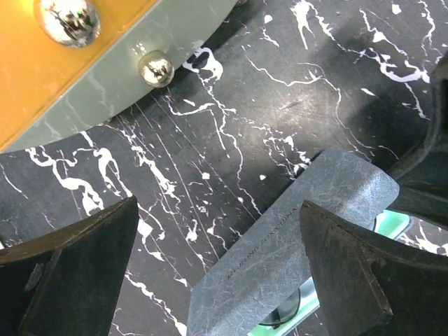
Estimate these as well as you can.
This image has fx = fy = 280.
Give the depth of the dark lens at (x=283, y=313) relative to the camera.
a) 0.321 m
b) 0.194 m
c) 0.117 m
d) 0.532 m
b)

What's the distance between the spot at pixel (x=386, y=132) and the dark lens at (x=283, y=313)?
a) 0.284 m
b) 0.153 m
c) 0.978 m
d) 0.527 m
b)

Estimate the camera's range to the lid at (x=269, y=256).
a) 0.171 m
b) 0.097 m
a)

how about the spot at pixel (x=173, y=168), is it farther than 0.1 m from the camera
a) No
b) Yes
b)

